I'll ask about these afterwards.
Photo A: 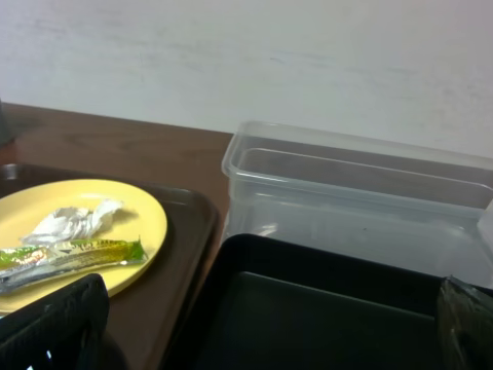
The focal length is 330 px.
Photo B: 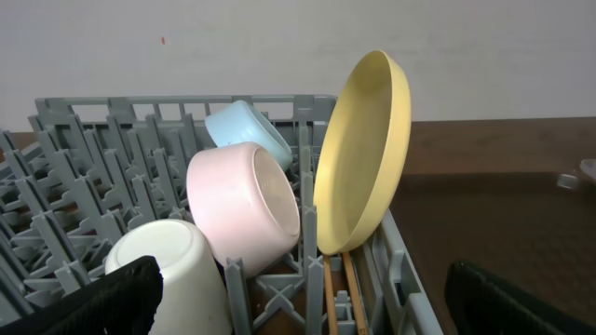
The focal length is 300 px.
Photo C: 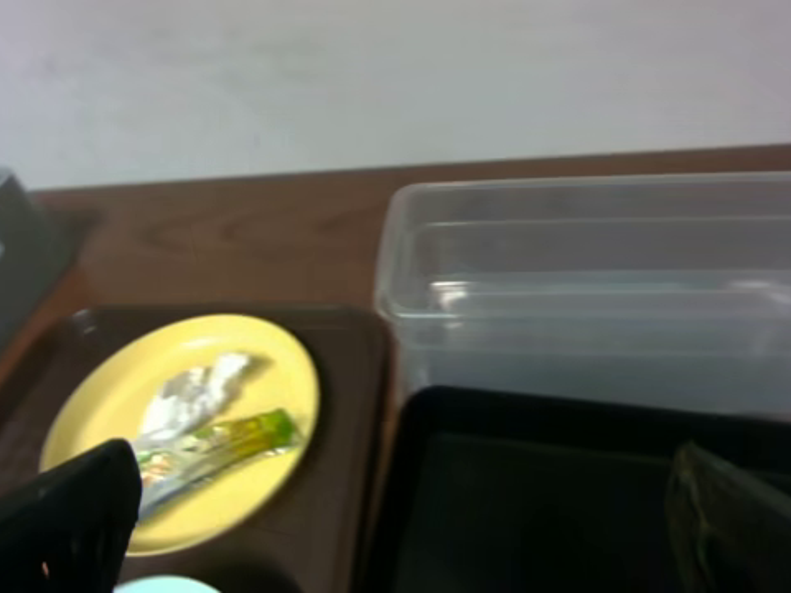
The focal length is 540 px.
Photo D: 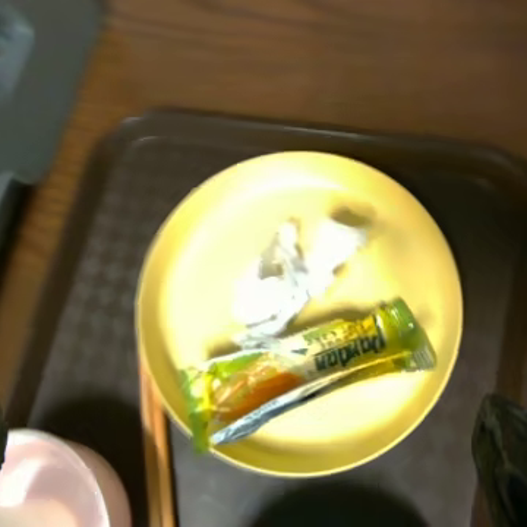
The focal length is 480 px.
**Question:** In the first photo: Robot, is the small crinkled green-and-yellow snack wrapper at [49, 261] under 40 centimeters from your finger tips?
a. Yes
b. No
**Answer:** a

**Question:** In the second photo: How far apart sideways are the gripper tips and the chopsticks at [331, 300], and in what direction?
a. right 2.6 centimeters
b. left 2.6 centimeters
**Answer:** a

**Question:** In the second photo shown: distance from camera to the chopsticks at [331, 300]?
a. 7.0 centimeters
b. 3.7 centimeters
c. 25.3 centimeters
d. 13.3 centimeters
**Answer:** c

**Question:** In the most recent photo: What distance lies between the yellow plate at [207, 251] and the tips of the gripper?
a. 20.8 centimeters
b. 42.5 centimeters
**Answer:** a

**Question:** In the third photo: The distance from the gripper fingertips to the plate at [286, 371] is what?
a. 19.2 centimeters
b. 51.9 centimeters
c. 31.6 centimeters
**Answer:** c

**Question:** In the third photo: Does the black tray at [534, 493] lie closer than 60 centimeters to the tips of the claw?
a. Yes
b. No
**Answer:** a

